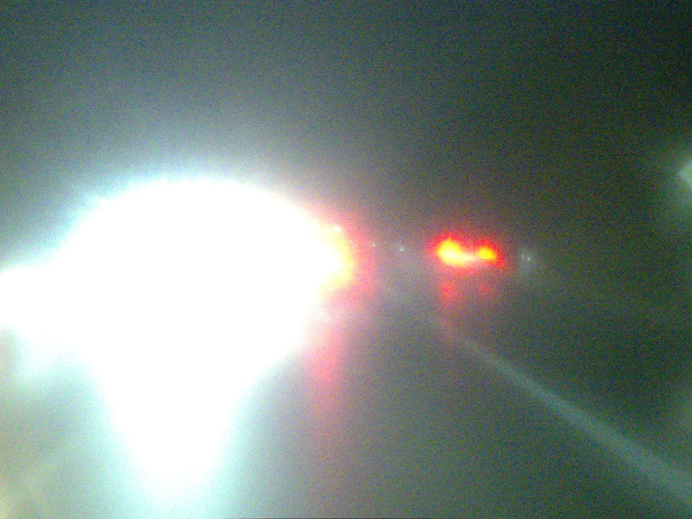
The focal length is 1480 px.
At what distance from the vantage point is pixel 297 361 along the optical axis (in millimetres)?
24961

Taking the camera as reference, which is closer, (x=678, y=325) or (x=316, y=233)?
(x=316, y=233)

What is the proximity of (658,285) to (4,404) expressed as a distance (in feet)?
57.2

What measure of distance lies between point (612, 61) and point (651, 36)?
0.86 metres

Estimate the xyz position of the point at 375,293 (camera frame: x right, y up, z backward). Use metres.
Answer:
(0.50, -0.57, -25.09)

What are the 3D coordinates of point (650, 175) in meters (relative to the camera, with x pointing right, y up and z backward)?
(5.57, 1.53, -27.14)

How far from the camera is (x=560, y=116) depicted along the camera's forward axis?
27.4m

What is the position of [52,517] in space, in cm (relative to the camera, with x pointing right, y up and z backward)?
(-162, -141, -817)

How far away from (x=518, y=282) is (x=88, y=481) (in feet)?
151

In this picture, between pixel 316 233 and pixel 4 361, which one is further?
pixel 316 233

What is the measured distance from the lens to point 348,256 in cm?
2504

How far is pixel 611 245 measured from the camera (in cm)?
2725

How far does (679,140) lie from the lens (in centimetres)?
2699

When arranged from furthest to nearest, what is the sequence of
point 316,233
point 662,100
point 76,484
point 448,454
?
point 662,100 > point 316,233 > point 448,454 > point 76,484

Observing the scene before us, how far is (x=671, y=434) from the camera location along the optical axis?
27026mm

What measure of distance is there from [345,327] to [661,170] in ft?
21.9

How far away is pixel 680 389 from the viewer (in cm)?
2712

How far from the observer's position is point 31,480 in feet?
29.7

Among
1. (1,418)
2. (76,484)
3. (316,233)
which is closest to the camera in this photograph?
(76,484)

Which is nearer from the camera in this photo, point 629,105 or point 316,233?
point 316,233

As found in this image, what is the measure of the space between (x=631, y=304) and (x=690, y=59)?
4.54 meters

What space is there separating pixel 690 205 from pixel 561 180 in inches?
93.5

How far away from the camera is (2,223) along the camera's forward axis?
1178 cm
